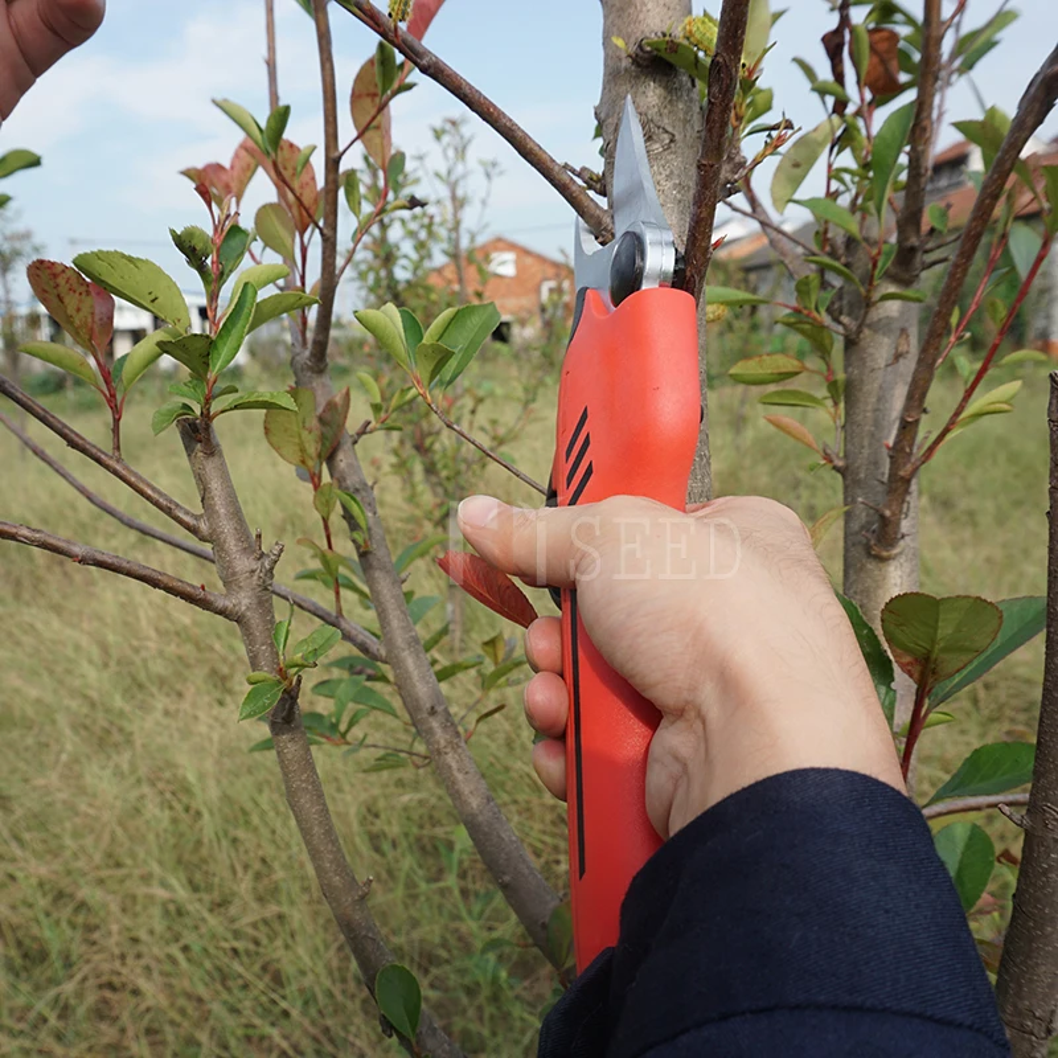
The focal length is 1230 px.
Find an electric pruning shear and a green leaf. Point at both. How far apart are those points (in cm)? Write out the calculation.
Electric pruning shear: at (602, 462), depth ≈ 41.7 cm
Green leaf: at (873, 657), depth ≈ 43.7 cm
Difference in the image plane ≈ 11.9 cm
Depth difference = 43.7 - 41.7 = 2.0 cm
Straight-line distance = √(difference in the image plane² + depth difference²) = √(11.9² + 2.0²) = 12.1 cm
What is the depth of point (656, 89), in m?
0.425
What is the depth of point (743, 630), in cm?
39.0
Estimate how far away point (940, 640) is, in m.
0.395
